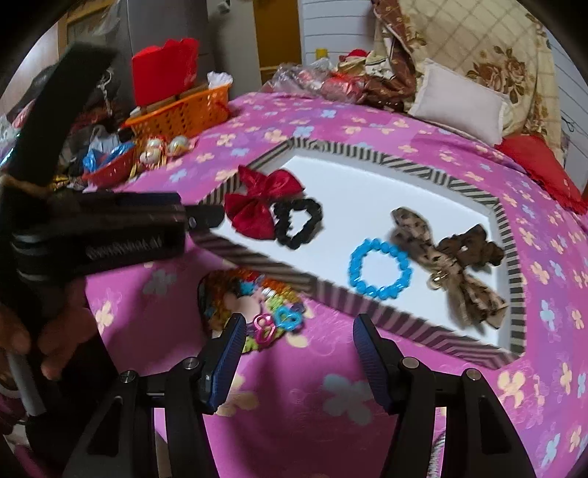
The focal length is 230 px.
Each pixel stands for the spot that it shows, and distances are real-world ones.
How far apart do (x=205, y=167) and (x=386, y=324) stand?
379 millimetres

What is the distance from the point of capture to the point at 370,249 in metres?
0.21

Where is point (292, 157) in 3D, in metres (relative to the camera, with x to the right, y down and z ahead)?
(-0.006, -0.169, 0.343)

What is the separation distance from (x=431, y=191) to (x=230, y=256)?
0.28m

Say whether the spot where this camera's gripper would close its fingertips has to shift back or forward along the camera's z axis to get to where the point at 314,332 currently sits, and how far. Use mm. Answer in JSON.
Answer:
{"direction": "forward", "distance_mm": 36}

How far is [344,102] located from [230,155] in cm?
64.7

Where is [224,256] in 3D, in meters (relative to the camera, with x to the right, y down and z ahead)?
(-0.068, -0.005, 0.210)

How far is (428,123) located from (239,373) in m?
0.99

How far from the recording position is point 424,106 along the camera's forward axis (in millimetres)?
640

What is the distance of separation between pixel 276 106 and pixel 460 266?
29.03 inches

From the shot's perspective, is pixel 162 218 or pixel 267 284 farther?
pixel 267 284

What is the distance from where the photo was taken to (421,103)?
2.116 feet

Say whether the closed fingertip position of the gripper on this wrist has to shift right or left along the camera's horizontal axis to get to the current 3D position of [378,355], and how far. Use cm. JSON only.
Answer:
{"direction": "right", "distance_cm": 3.2}

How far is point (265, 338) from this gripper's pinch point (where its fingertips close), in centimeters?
3.6

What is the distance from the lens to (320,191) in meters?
0.28

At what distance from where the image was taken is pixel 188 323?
0.571 feet

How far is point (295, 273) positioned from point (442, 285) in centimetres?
13.4

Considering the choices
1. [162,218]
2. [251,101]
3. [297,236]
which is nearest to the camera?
[162,218]

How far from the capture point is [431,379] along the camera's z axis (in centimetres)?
6.2

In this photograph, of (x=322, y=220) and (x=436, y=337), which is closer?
(x=436, y=337)

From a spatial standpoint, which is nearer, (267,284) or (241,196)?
(267,284)

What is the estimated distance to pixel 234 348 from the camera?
0.10m

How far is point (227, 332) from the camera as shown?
3.80 inches

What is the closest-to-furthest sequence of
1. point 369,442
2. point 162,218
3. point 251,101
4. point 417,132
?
point 162,218
point 369,442
point 417,132
point 251,101

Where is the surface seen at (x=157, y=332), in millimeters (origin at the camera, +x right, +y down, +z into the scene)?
(-124, 63, 168)

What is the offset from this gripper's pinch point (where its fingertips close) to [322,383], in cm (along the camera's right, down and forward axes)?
(1.7, 4.8, 1.1)

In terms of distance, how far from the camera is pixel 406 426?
4.5 cm
